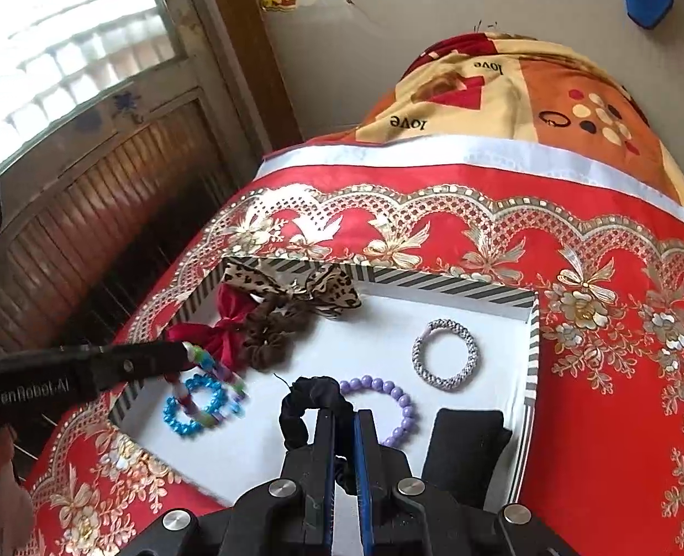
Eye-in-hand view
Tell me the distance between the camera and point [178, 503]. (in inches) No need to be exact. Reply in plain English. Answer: The photo places point [178, 503] at a depth of 8 inches.
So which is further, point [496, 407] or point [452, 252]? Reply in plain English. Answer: Seen from the camera, of point [496, 407] and point [452, 252] the further one is point [452, 252].
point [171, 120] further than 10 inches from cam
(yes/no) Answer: Yes
